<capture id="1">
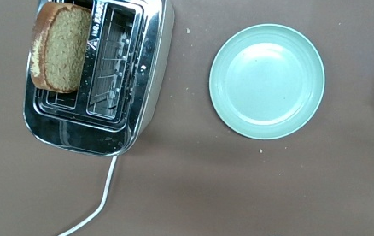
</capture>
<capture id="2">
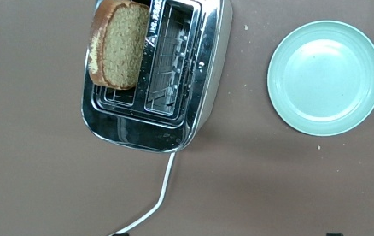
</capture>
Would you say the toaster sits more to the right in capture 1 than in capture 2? No
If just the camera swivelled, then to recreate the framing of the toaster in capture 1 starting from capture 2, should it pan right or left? Right
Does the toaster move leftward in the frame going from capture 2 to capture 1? Yes
